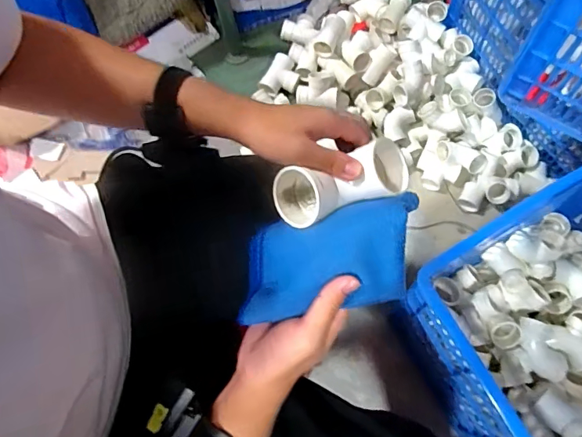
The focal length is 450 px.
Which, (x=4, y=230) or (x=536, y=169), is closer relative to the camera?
(x=4, y=230)

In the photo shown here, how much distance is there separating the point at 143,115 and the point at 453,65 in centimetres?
96.3

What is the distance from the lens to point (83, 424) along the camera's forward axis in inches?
14.98

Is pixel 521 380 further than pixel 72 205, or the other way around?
pixel 521 380

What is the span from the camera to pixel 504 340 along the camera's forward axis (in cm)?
82.9

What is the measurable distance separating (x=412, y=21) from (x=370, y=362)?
2.890 feet

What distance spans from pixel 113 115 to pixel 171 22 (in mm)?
819

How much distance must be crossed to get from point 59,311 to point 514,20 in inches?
41.59

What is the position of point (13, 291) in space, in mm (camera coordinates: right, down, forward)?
(-176, 45, 320)

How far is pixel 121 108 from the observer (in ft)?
1.37

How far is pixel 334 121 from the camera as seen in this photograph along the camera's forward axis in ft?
1.38

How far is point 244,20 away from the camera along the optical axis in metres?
1.26

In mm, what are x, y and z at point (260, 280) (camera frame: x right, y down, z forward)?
(-25, 54, 412)

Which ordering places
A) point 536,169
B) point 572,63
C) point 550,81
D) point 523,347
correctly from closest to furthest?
point 572,63 < point 550,81 < point 523,347 < point 536,169

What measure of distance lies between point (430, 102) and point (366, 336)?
1.967 feet

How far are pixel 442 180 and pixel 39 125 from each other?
0.99 meters

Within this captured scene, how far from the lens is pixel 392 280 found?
36.9 cm

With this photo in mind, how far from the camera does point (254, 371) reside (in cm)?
37.5

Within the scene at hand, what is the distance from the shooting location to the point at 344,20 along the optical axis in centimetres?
116.9

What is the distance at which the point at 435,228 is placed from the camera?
110.0cm

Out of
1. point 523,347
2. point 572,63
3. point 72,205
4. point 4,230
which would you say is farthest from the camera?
point 523,347

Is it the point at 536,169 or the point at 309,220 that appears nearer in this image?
the point at 309,220

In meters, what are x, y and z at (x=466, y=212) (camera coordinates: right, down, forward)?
(0.445, -0.016, 1.101)
